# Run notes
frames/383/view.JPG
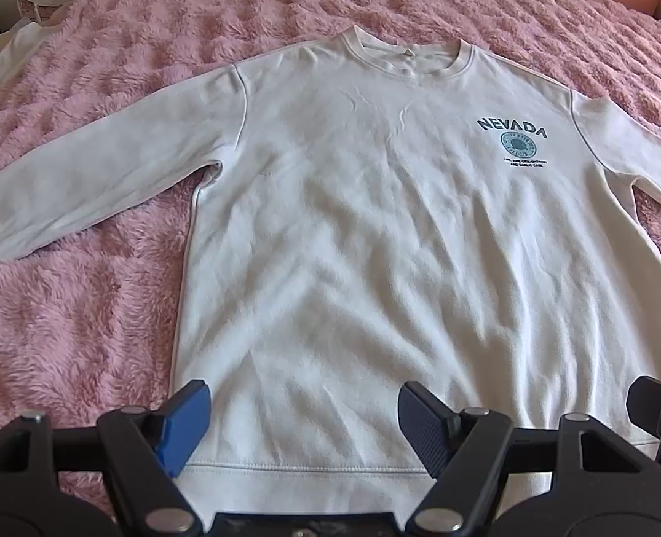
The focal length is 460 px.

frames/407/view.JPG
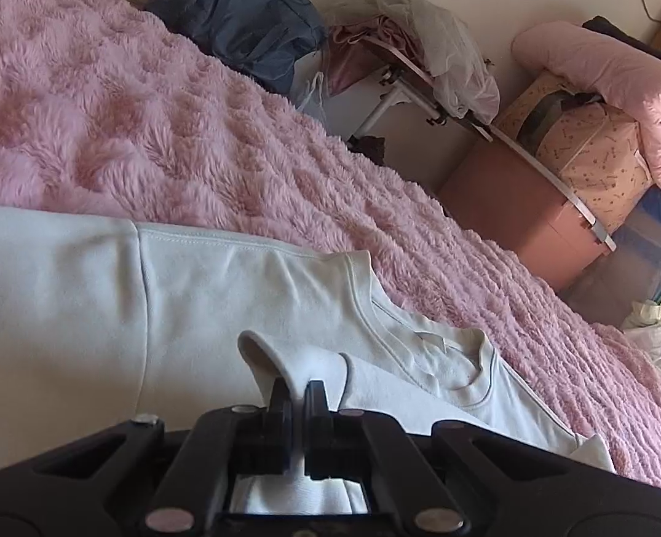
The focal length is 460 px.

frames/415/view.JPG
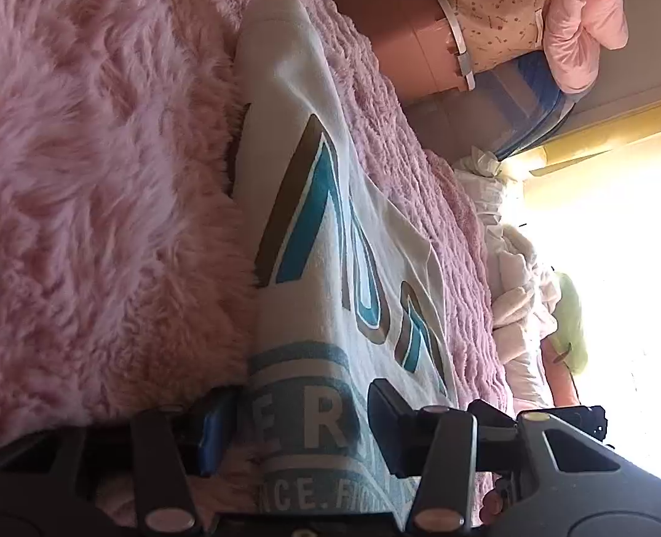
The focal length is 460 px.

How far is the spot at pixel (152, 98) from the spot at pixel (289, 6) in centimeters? approximately 13.0 centimetres
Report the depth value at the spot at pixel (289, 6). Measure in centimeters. approximately 22.5 centimetres
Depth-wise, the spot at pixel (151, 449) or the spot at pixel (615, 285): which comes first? the spot at pixel (151, 449)
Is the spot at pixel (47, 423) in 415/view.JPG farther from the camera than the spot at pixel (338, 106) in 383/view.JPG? no
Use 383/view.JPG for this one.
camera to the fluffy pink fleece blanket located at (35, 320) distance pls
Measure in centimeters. approximately 34.4 centimetres
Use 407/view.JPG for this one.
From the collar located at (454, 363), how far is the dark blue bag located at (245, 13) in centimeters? approximately 120.6 centimetres
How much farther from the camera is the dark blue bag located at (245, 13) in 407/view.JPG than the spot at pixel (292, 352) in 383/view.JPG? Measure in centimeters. 82.6 centimetres
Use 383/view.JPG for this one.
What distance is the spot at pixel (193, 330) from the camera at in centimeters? approximately 35.5 centimetres
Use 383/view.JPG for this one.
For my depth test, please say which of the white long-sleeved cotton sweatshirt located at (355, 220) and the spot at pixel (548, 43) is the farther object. the spot at pixel (548, 43)
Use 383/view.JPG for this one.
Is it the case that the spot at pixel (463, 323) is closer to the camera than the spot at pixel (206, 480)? no
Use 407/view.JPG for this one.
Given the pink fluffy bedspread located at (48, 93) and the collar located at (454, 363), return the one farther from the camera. the collar
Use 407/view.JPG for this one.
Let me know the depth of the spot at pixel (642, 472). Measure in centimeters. approximately 54.6 centimetres
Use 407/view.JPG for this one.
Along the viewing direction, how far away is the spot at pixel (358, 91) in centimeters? approximately 154.2 centimetres
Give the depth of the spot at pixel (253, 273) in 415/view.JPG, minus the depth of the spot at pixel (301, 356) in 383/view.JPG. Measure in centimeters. -18.4 centimetres
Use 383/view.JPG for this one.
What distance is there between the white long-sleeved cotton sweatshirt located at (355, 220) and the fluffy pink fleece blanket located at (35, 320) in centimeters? approximately 31.0 centimetres
